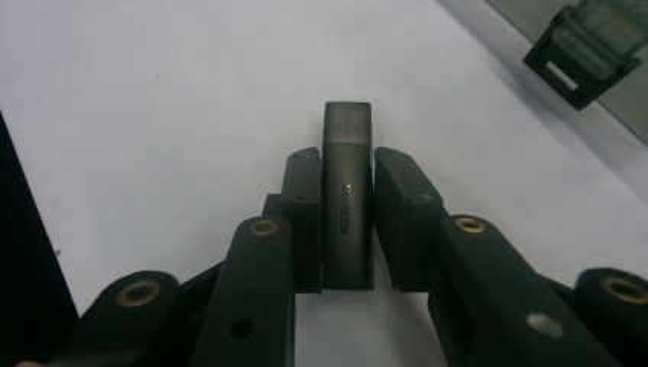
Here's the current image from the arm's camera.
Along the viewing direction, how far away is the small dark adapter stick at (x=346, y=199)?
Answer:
It's roughly 9.7 centimeters from the lens.
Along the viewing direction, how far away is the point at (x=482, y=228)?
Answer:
It's roughly 7.3 centimeters from the lens.
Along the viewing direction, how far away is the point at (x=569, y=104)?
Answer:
It's roughly 11.9 centimeters from the lens.
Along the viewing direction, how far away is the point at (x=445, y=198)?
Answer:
It's roughly 11.5 centimeters from the lens.
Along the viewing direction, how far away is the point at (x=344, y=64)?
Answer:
It's roughly 13.5 centimeters from the lens.
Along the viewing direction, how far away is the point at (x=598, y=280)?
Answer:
It's roughly 6.1 centimeters from the lens.
